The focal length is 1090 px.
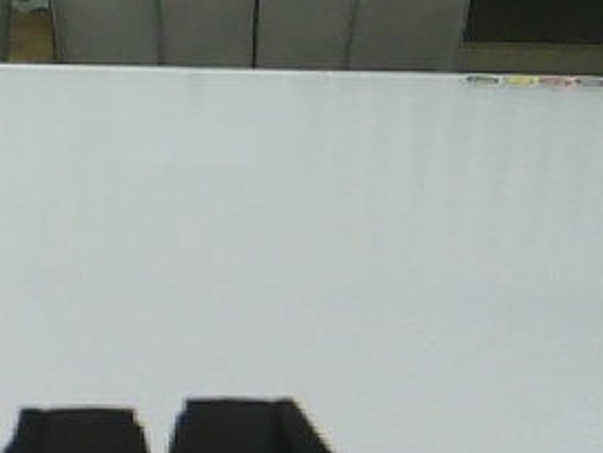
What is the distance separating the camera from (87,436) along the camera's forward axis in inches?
4.22

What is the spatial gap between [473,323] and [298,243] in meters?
0.11

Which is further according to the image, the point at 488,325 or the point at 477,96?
the point at 477,96

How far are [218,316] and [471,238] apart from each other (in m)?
0.17

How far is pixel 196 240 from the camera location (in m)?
0.61

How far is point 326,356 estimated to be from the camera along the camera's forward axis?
1.677 ft

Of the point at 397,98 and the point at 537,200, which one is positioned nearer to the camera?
the point at 537,200

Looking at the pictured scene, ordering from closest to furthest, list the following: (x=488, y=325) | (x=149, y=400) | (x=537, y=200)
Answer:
(x=149, y=400) → (x=488, y=325) → (x=537, y=200)

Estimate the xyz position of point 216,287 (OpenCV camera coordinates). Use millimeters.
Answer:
(-44, 32, 564)

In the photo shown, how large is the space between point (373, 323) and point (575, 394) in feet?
0.31

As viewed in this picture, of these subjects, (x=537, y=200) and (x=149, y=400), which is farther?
(x=537, y=200)

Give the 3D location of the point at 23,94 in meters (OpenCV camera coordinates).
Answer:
(-0.216, -0.103, 0.832)

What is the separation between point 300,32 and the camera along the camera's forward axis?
4.390 feet

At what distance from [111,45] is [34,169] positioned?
608mm

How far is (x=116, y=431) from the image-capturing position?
109 millimetres

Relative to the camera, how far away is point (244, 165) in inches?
28.41

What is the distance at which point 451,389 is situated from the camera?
49.5 cm

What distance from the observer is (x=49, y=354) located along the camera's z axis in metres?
0.49

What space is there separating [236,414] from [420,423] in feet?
1.20

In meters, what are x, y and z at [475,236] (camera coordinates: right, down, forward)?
(0.097, 0.005, 0.643)

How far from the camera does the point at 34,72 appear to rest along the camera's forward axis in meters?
0.89

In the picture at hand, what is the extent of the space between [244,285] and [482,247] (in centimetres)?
14.3

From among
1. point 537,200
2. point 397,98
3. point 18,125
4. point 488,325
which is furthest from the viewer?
point 397,98
